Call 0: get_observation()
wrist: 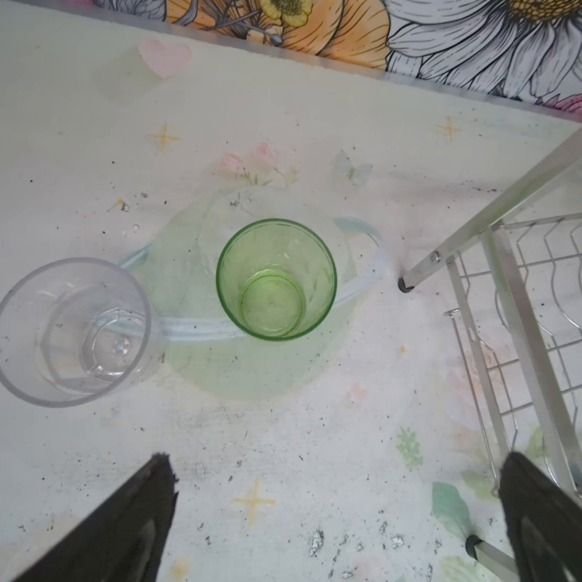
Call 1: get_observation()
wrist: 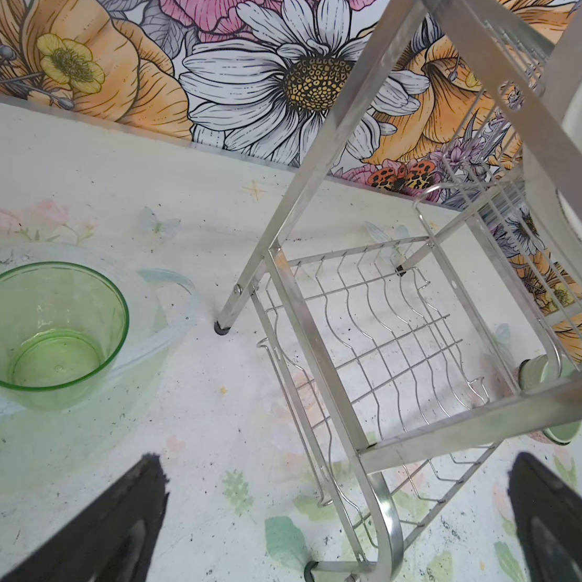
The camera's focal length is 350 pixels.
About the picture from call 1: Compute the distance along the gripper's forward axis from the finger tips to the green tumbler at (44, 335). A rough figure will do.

~18 centimeters

